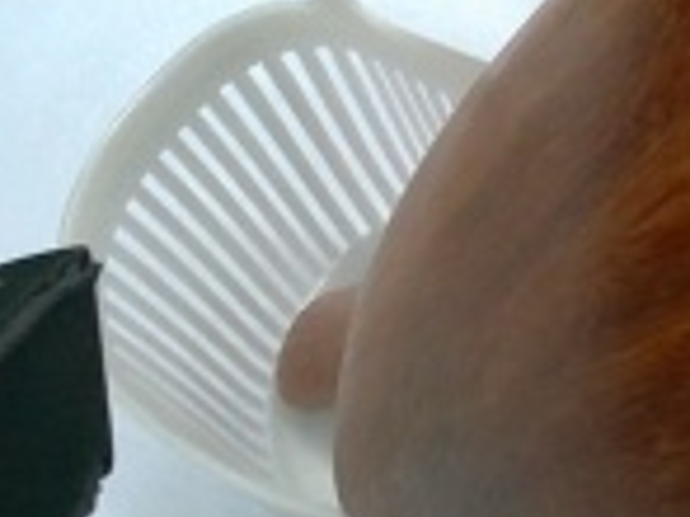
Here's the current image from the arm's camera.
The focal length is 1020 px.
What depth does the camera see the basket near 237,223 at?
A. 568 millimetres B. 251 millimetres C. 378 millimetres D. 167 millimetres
B.
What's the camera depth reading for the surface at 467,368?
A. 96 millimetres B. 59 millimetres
A.
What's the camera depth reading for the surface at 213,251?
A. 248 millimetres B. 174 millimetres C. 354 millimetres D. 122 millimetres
A.
